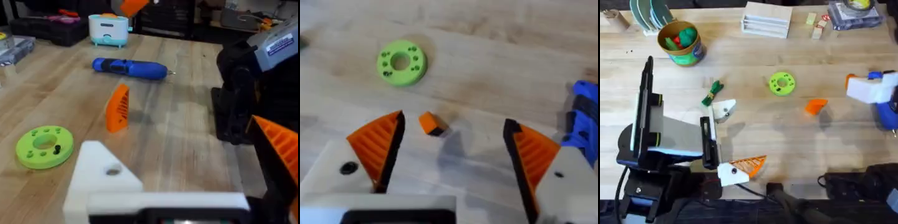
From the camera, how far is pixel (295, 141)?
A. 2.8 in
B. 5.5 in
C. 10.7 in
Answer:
B.
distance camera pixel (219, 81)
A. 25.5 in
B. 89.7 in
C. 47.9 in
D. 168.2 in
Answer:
A.
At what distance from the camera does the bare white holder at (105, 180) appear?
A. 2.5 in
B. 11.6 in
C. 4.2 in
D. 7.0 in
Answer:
C.
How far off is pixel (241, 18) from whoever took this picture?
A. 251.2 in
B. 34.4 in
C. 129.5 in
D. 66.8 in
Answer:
D.
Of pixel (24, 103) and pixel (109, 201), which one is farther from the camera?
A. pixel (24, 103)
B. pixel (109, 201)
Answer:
A.
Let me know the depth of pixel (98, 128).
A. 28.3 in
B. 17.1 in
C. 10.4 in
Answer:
B.
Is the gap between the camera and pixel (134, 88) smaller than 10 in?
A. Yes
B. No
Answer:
B.
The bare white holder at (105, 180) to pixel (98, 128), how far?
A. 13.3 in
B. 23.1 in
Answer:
A.
